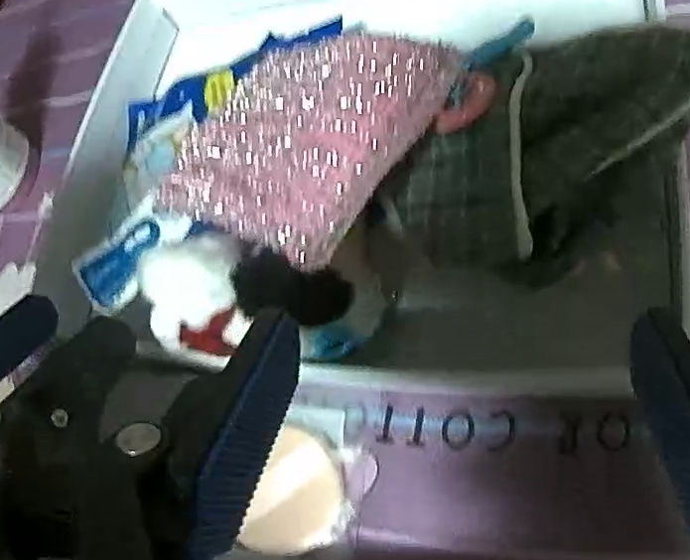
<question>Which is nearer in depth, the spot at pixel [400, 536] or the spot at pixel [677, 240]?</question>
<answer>The spot at pixel [677, 240], it seems.</answer>
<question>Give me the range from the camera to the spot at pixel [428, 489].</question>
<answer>I'd say 19.9 cm.</answer>
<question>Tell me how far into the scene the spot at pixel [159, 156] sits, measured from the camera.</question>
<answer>26.2 cm or so.</answer>
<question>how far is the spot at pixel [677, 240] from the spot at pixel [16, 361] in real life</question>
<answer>They're about 23.1 cm apart.</answer>
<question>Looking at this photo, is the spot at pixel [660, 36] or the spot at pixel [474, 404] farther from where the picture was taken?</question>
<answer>The spot at pixel [474, 404] is further away.</answer>
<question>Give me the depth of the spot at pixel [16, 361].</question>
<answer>The depth is 20.9 cm.</answer>
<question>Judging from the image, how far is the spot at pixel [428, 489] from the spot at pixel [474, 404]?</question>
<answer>Looks like 3.3 cm.</answer>
